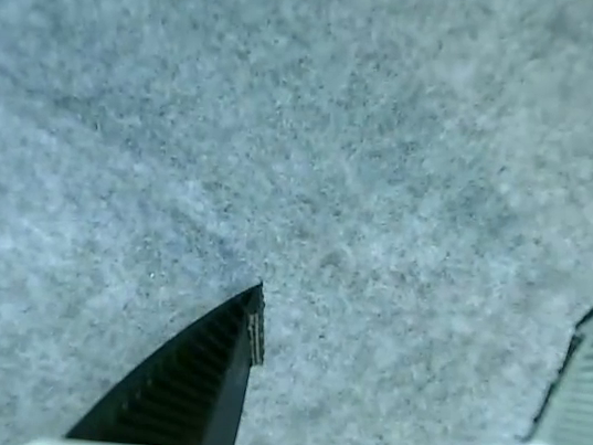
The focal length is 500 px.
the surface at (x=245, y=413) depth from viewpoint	13.8 cm
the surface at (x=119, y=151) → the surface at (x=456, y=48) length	8.1 cm
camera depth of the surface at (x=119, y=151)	11.7 cm
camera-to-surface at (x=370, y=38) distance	11.4 cm
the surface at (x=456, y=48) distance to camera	11.6 cm
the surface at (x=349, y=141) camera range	11.9 cm
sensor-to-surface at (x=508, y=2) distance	11.4 cm
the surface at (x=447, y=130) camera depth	12.0 cm
